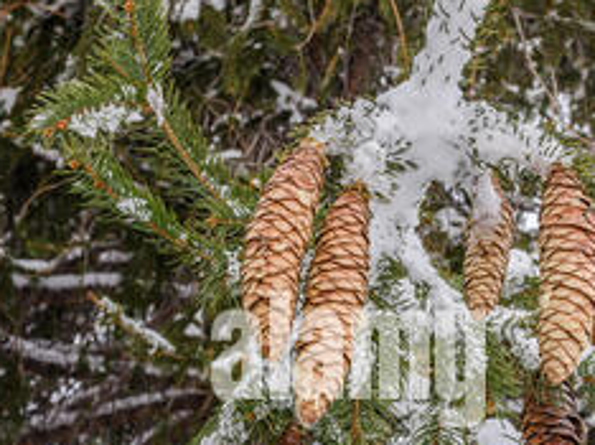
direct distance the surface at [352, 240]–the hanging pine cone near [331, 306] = 0.049 m
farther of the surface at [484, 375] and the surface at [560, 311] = the surface at [484, 375]
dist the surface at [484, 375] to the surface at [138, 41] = 0.286 m
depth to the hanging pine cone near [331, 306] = 0.605 m
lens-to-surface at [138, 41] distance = 0.678 m
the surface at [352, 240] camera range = 0.633 m
